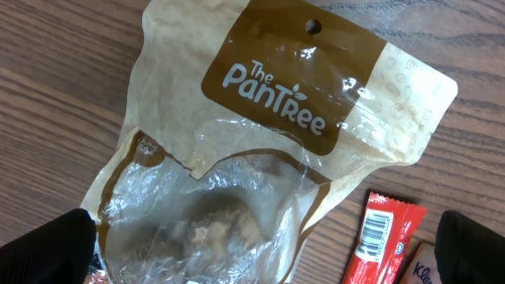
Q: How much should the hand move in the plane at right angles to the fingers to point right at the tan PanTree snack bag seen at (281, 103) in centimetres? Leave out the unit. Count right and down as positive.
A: [1.1, -0.8]
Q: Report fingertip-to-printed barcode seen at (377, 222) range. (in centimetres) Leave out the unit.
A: 12.0
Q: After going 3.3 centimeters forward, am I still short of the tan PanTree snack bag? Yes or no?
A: yes
